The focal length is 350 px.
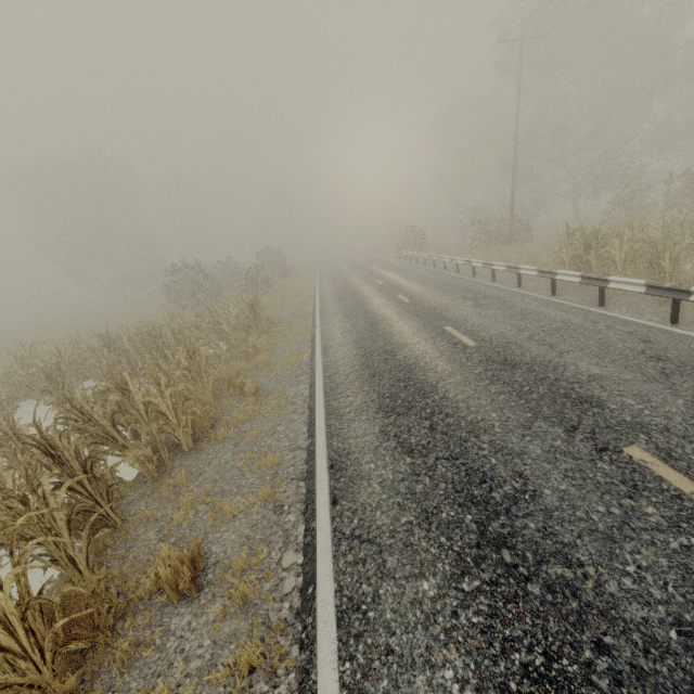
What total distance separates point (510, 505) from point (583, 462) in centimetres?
110

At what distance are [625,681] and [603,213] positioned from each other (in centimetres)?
2811

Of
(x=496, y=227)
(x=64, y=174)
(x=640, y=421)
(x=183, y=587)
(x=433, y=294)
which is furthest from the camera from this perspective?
(x=64, y=174)

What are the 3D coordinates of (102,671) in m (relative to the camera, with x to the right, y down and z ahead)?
(-2.18, 2.90, 3.10)

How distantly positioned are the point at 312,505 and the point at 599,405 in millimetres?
4180

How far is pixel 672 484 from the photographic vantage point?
3430 mm

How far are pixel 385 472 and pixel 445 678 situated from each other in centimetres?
224

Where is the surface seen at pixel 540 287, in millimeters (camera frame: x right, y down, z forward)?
(7090, -2165, 12711)

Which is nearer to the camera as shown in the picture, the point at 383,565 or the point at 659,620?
the point at 659,620

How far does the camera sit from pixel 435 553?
330 centimetres

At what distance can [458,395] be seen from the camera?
234 inches

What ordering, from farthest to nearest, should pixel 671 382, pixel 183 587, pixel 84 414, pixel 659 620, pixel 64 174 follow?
pixel 64 174
pixel 84 414
pixel 671 382
pixel 183 587
pixel 659 620

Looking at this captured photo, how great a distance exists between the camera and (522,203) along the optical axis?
3100 centimetres

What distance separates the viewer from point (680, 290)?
6.98 metres

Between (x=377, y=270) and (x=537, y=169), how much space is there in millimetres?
16281

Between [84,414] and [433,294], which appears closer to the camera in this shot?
[84,414]

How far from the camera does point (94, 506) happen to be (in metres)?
4.84

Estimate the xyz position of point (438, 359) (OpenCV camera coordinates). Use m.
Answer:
(2.00, 0.27, 7.56)

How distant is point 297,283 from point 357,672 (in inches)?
1142

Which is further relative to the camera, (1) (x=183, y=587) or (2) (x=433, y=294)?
(2) (x=433, y=294)

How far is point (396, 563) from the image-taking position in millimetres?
3305

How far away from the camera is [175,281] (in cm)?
2455

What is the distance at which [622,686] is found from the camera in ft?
7.09
